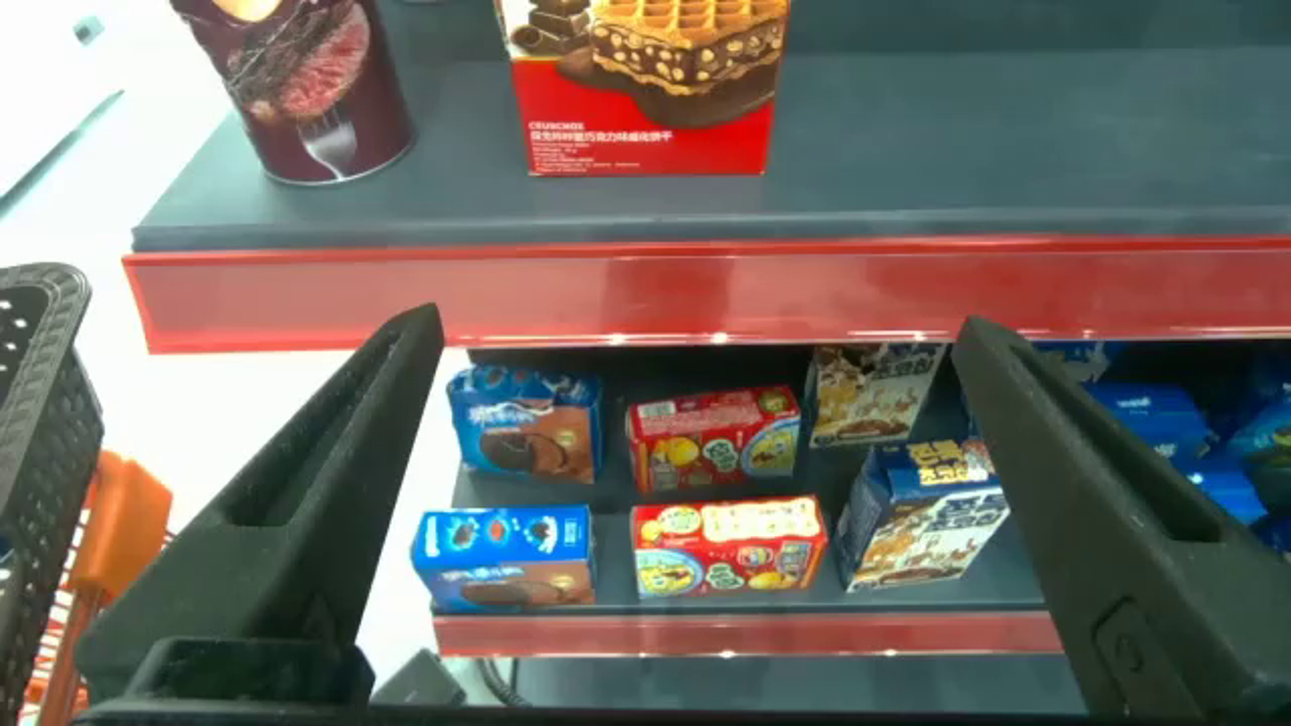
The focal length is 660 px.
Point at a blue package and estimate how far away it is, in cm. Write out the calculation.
Position in the image: (499, 557)
Edge pixels: (412, 562), (589, 558)
Size in the image = sqrt((589 - 412)^2 + (562 - 558)^2) = 177 px
Actual size ≈ 13.5 cm
Depth = focal length * actual size / size in the image = 660 * 13.5 / 177 = 50.3 cm
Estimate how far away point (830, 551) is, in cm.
58.7
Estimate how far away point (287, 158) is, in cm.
25.6
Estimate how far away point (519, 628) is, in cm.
56.0
